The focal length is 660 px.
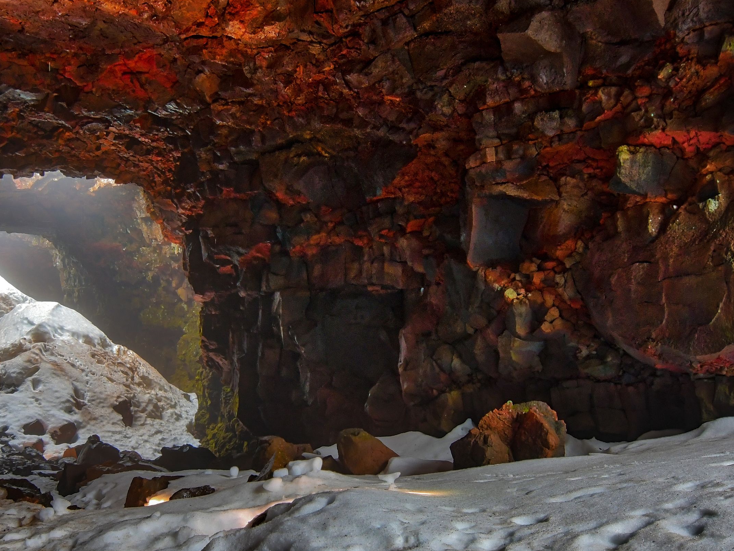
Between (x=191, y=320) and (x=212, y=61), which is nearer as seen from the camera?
(x=212, y=61)

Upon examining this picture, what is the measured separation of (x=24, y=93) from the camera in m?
8.12

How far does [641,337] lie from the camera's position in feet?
23.0

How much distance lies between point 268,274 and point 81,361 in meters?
8.79

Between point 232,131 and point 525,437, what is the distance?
5.52 meters

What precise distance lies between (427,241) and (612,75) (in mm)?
3188

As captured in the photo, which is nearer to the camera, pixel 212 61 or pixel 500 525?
pixel 500 525

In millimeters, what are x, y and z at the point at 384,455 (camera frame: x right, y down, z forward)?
(183, 2056, 7562)

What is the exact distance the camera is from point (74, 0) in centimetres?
658

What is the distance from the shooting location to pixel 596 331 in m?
7.64

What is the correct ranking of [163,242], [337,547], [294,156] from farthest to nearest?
[163,242], [294,156], [337,547]

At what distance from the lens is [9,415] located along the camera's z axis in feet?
47.4

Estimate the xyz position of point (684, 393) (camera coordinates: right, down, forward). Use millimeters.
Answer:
(3241, 1227, 7223)

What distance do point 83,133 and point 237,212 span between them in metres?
2.61

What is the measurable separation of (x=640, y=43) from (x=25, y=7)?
20.0ft

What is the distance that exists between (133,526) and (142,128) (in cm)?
700

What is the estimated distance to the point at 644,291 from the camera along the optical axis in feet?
22.8

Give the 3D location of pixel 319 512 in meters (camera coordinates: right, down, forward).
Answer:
(-0.24, 1.18, 3.26)

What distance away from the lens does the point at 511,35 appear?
21.7 feet

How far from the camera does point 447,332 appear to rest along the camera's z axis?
28.9 ft

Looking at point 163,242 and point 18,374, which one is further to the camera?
point 163,242

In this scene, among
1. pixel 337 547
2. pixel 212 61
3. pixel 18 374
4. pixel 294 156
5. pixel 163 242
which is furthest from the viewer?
pixel 163 242

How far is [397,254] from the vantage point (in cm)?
937
